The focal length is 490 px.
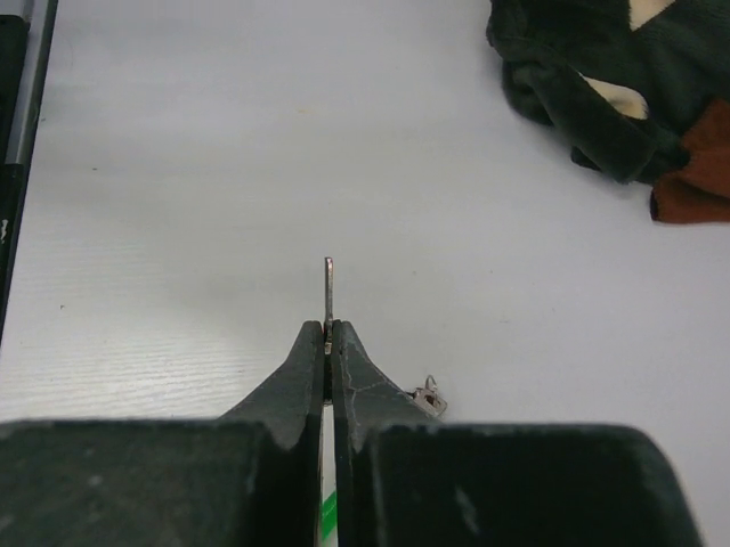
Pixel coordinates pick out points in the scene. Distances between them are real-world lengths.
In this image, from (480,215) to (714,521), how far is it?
0.244m

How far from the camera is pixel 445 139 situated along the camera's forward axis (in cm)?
41.4

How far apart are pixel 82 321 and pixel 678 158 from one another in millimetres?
453

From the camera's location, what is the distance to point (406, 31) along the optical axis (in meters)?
0.466

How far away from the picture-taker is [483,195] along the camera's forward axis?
395 mm

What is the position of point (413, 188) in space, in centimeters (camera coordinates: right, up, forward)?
(3.7, 6.6, 38.7)

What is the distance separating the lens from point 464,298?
352 mm

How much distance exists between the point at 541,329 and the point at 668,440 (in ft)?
0.344

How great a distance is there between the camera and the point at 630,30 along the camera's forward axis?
0.383 m

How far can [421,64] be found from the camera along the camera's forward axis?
1.475 ft

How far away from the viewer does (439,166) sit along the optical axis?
401 mm

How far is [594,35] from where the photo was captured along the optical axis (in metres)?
0.395

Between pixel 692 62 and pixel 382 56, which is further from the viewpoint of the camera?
pixel 382 56

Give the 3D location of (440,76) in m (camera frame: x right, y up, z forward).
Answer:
(0.067, 0.176, 0.446)

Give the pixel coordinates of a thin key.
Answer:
(330,286)

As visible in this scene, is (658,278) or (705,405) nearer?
(705,405)

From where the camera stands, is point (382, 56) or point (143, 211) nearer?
point (143, 211)

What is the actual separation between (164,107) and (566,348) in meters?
0.352
